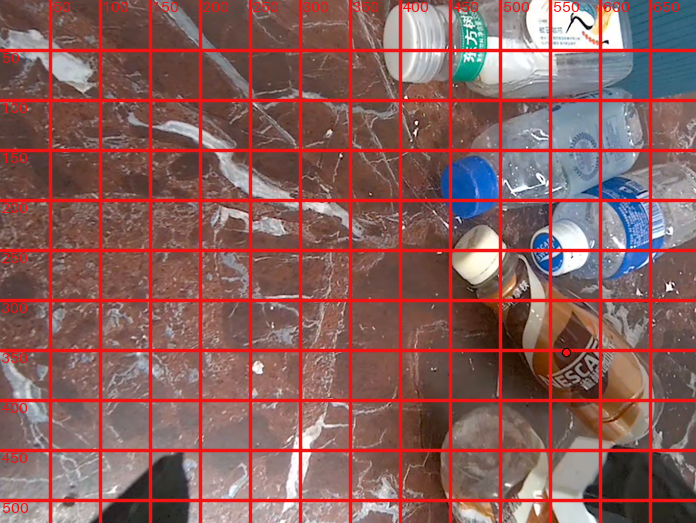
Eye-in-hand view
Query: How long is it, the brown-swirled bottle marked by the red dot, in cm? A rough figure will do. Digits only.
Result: 17
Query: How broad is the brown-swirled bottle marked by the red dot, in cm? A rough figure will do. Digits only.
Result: 5
